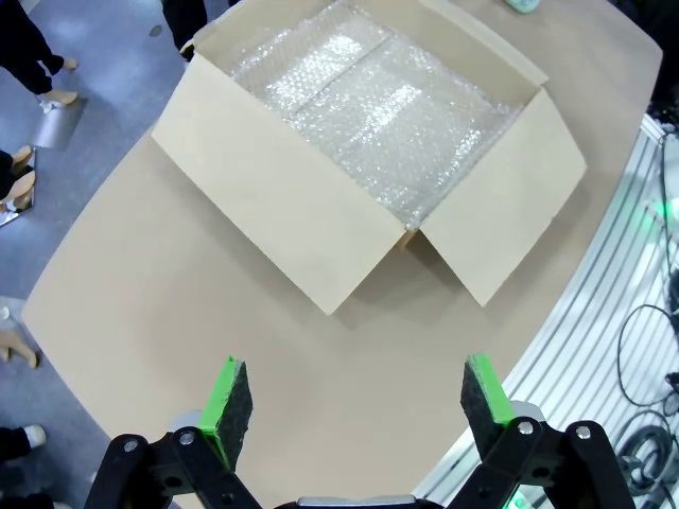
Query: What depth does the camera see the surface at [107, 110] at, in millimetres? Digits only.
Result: 1544
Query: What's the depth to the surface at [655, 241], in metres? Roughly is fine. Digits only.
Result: 0.60
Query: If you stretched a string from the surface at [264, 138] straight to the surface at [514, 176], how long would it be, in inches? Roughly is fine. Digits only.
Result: 11
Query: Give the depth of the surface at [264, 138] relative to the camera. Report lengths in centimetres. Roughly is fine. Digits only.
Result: 40
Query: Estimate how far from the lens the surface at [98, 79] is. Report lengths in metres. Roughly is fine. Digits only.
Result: 1.59
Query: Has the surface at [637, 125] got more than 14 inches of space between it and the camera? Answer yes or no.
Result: yes
